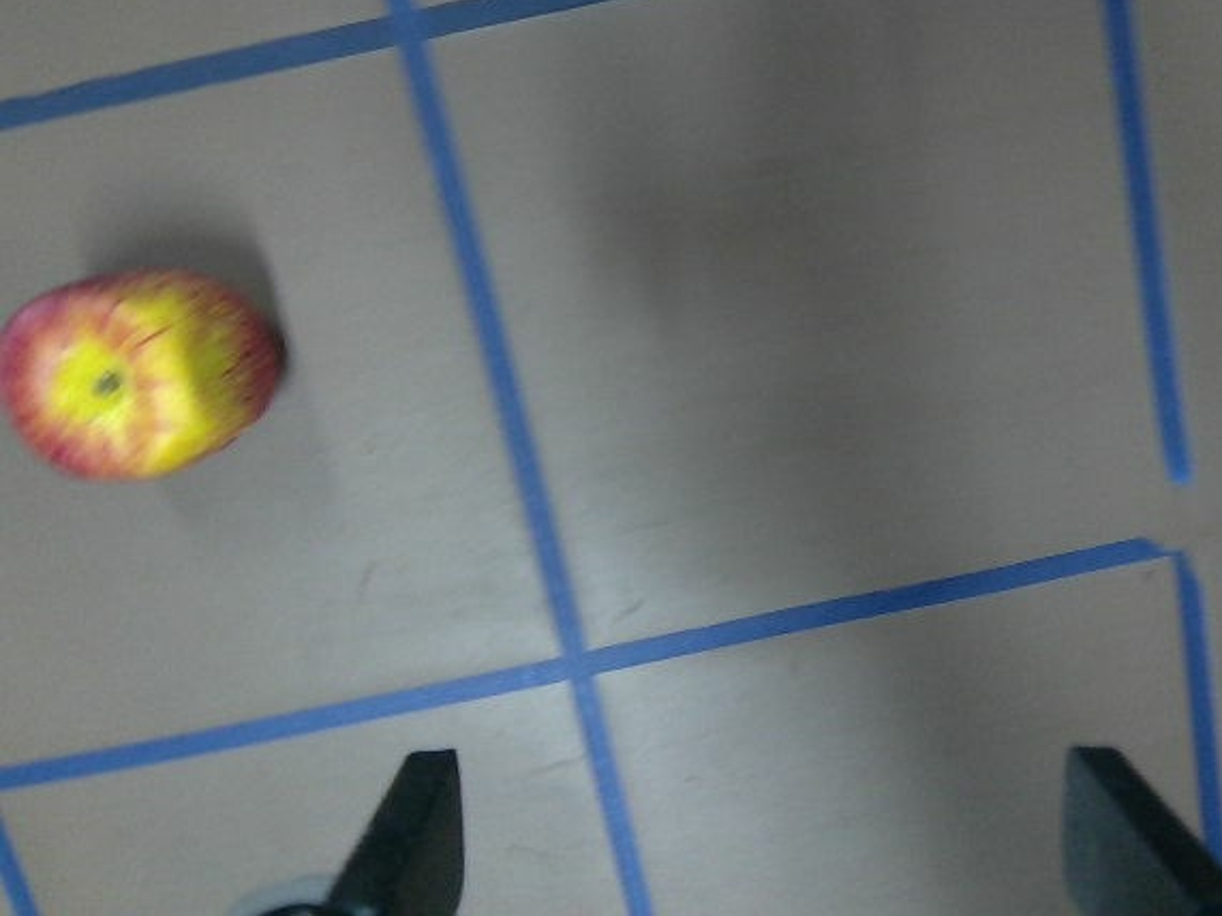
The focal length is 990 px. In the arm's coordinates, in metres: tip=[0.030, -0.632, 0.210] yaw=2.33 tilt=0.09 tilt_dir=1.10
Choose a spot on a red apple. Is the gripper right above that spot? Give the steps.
Red apple: at (135, 371)
Where the gripper would land: (706, 450)
Gap right in the image ≈ -0.175 m
Gap up in the image ≈ 0.041 m
Image right, in the arm's axes = (cos(yaw), sin(yaw)) = (cos(2.33), sin(2.33)) = (-0.688, 0.725)
Image up, in the arm's axes = (-sin(yaw), cos(yaw)) = (-0.725, -0.688)
Move = gap right * image right + gap up * image up = -0.175 * (-0.688, 0.725) + 0.041 * (-0.725, -0.688) = (0.091, -0.155) m
Goal = tip + move = (0.030, -0.632) + (0.091, -0.155) = (0.121, -0.787) m
Length of the move = sqrt(0.091^2 + (-0.155)^2) = 0.180 m
Lined up (within 0.02 m)? 0.180 >= 0.02, so no
